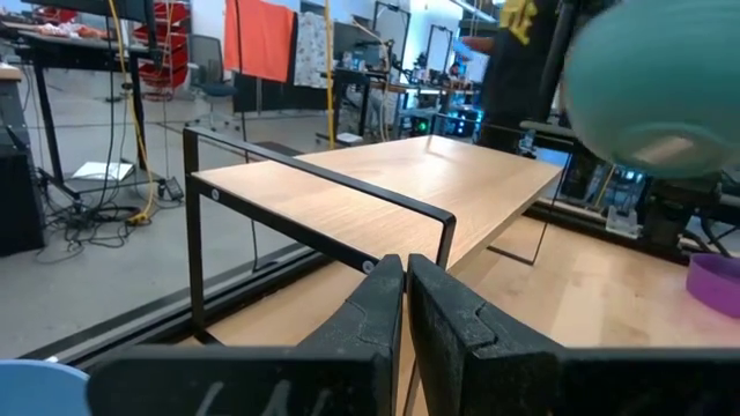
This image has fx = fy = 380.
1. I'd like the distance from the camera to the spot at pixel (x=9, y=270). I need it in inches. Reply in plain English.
The depth of the spot at pixel (x=9, y=270) is 63.2 inches.
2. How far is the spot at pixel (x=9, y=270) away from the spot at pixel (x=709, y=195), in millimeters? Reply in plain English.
Going straight from the spot at pixel (x=9, y=270) to the spot at pixel (x=709, y=195) covers 2357 millimeters.
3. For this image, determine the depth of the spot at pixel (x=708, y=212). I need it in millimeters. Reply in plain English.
From the viewpoint of this photo, the spot at pixel (x=708, y=212) is 607 millimeters away.
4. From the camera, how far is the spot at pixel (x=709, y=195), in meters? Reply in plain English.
The camera is separated from the spot at pixel (x=709, y=195) by 0.594 meters.
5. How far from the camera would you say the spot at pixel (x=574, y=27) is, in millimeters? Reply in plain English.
The estimated depth of the spot at pixel (x=574, y=27) from the camera is 1037 millimeters.
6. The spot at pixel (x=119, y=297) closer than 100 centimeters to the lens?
Nope.
